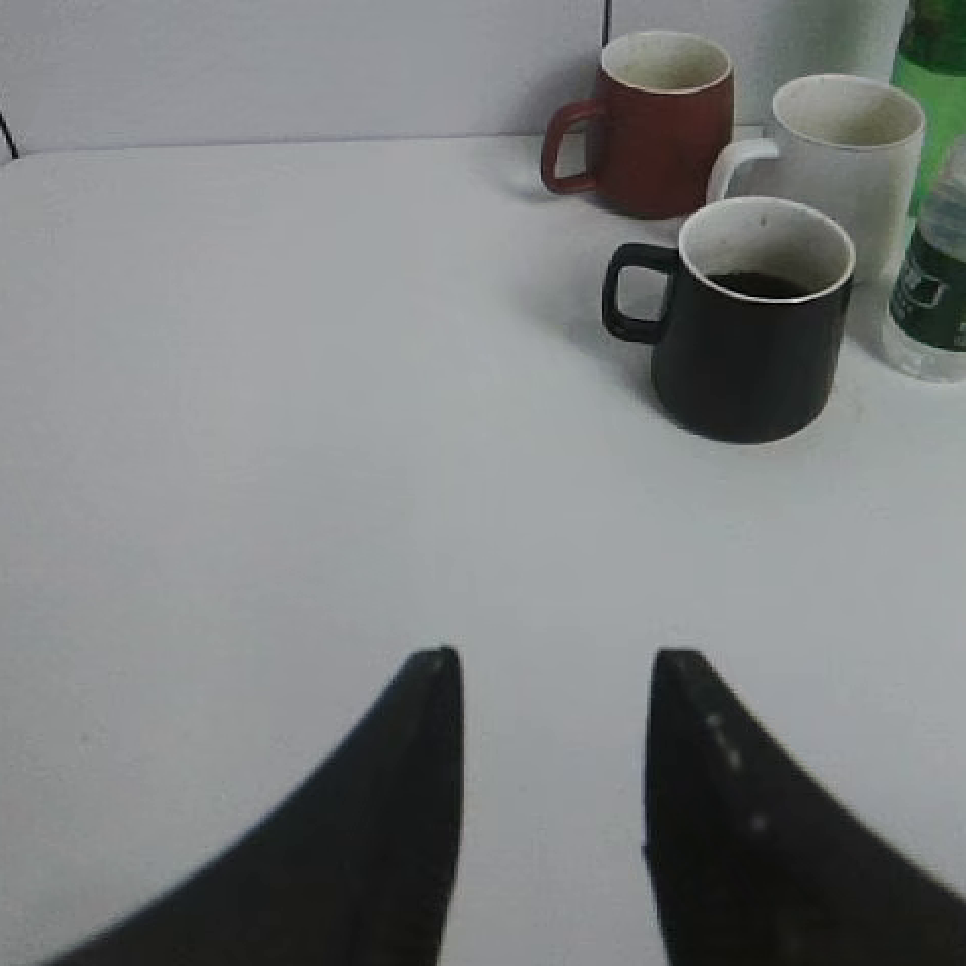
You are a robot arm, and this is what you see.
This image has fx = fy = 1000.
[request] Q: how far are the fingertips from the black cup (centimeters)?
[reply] The black cup sits 34.8 centimetres from the gripper's fingertips.
